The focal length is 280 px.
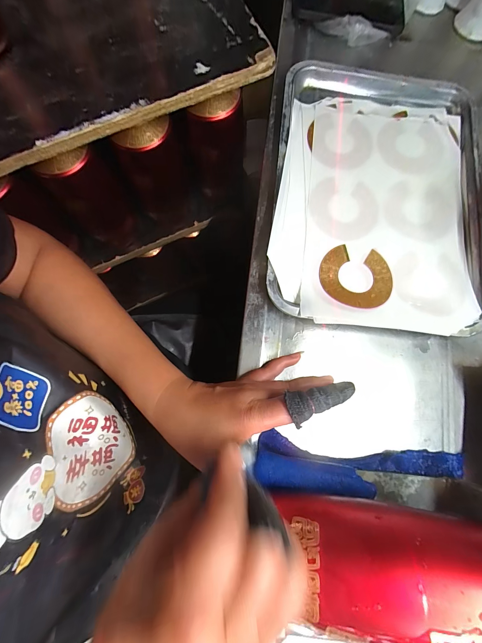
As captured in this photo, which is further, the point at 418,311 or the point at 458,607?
the point at 418,311

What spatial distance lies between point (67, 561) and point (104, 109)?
38.0cm

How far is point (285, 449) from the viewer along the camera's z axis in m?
0.281

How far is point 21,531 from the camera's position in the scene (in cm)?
15.5

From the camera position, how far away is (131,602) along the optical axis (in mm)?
129

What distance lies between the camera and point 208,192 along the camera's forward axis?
0.462 m

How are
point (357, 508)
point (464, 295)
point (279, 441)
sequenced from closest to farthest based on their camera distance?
1. point (357, 508)
2. point (279, 441)
3. point (464, 295)

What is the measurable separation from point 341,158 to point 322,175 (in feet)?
0.118

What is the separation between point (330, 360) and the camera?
0.312 m

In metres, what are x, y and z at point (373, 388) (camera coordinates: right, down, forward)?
(0.150, 0.077, 0.310)

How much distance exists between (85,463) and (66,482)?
19 mm

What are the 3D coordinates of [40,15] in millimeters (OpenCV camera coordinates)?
(-223, -339, 332)

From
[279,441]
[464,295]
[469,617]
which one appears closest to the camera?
[469,617]

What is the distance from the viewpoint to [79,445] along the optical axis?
8.09 inches

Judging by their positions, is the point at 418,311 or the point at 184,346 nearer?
the point at 418,311

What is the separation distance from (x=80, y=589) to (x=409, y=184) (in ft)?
1.725

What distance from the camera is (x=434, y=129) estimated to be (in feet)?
1.266

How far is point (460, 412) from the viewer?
30.6 cm

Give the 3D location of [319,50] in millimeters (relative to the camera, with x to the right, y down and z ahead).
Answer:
(113, -387, 422)

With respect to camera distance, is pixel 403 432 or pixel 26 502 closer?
pixel 26 502

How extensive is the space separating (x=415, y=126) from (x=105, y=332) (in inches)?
18.54

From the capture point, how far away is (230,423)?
215 millimetres

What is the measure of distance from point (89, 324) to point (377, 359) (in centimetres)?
30.3
